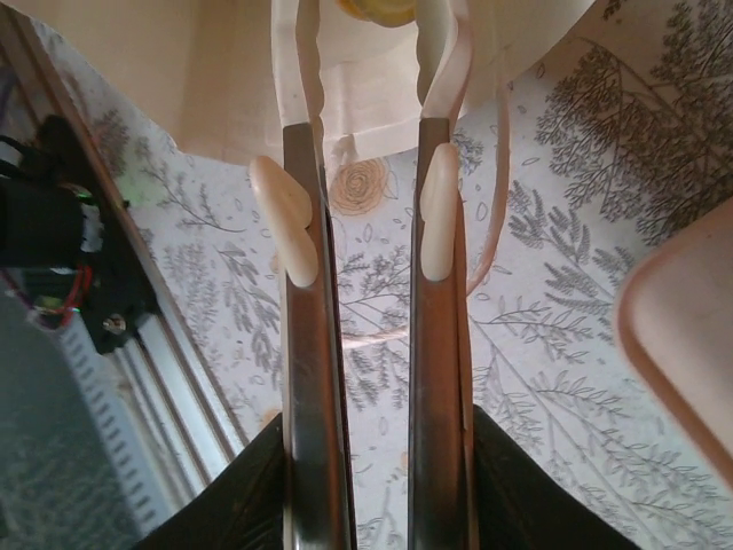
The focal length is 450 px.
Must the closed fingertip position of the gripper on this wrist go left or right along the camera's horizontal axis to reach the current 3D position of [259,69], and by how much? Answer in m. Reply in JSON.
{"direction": "left", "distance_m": 0.048}

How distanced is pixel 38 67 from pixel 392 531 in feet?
1.53

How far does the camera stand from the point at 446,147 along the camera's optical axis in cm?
7.7

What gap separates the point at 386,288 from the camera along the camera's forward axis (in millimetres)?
241

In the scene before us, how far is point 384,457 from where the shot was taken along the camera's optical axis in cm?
24.2

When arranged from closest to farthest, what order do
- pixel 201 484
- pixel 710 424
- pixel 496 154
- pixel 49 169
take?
1. pixel 710 424
2. pixel 496 154
3. pixel 201 484
4. pixel 49 169

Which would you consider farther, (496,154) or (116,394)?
(116,394)

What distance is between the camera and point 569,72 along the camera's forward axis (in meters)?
0.20

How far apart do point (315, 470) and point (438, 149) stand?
0.190 feet

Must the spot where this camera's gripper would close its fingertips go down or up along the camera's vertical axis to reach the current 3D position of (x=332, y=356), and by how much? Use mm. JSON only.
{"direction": "up", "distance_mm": 19}

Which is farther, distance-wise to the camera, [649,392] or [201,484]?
[201,484]

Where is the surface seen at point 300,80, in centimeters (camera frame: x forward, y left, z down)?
(9.3, 1.4, -4.2)

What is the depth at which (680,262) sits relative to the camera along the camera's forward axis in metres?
0.18

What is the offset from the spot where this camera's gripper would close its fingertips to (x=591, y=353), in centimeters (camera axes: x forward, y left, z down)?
(10.0, -9.7, 0.1)

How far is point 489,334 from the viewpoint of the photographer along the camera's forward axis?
0.22 m

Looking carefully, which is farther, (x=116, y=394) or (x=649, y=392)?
(x=116, y=394)

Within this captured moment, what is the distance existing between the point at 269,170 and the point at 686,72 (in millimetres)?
192

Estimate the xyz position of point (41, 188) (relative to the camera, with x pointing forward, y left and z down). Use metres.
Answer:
(0.310, 0.230, -0.064)

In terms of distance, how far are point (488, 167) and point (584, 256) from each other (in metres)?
0.06

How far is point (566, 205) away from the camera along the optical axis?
0.20 m

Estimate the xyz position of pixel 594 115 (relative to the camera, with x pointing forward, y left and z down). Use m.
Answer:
(0.195, -0.100, -0.072)

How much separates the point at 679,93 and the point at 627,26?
37 mm

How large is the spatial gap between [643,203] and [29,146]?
17.95 inches

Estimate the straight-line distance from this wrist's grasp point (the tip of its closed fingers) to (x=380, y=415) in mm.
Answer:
153

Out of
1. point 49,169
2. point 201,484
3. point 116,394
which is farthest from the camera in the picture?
point 49,169

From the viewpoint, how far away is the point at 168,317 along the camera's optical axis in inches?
12.42

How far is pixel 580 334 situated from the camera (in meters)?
0.20
